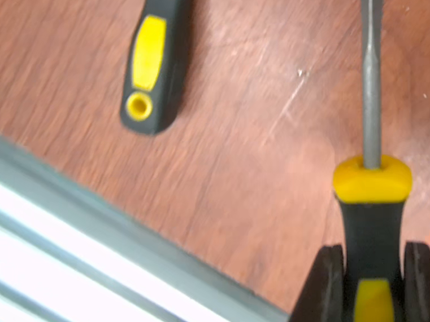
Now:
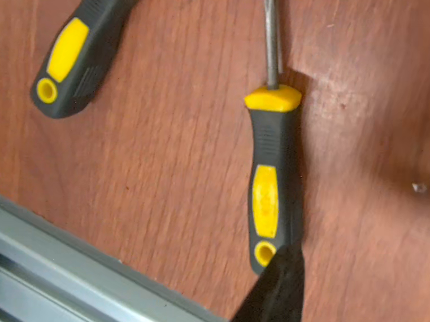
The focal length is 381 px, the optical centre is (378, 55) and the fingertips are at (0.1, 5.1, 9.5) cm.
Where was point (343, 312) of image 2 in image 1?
[208, 184]
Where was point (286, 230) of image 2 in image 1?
[165, 86]
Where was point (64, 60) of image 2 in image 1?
out of view
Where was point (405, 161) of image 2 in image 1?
[295, 47]
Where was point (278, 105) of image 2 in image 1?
out of view
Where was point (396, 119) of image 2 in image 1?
[294, 6]
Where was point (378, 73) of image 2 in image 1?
out of view
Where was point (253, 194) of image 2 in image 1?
[136, 46]
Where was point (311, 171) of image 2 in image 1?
[201, 42]
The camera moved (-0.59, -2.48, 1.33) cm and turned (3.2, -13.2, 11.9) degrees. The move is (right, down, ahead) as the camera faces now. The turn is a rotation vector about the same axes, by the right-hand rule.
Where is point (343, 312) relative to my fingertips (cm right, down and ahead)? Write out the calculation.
Same point in image 1: (208, 184)
Lens distortion: small, but non-square pixels can throw off triangulation
Estimated depth: about 13.9 cm
Right of the camera: about -1.3 cm
Down from the camera: about 8.8 cm
Offset = (right, down, depth) - fingertips = (-1.3, 8.8, 13.9) - (0.1, 5.1, 9.5) = (-1.4, 3.7, 4.4) cm
Between the fingers? no
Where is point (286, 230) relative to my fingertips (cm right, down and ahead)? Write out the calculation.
Same point in image 1: (165, 86)
Lens distortion: small, but non-square pixels can throw off triangulation
Estimated depth: about 12.1 cm
Right of the camera: about -2.9 cm
Down from the camera: about 5.2 cm
Offset = (right, down, depth) - fingertips = (-2.9, 5.2, 12.1) - (0.1, 5.1, 9.5) = (-3.0, 0.1, 2.6) cm
Between the fingers? no
